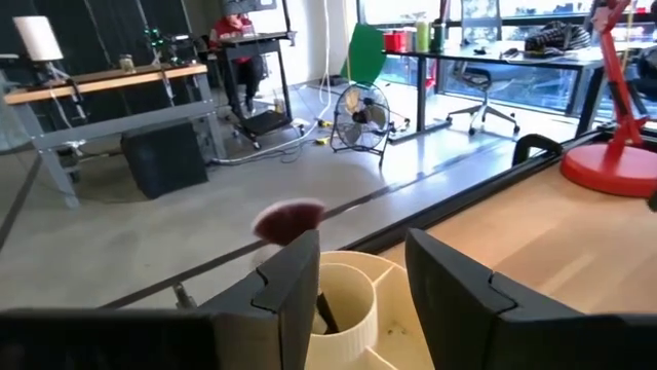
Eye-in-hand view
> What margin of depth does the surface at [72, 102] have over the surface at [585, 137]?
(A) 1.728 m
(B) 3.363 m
(A)
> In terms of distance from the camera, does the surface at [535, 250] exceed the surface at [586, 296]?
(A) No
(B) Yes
(B)
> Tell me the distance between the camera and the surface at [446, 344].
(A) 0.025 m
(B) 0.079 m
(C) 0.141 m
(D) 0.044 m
(B)
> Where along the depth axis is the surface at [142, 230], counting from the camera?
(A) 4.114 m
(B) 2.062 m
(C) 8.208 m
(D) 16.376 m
(B)
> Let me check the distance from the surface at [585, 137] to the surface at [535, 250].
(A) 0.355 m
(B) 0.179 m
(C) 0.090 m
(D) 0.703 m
(A)
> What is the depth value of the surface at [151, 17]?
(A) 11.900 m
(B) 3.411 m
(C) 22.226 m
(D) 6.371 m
(B)
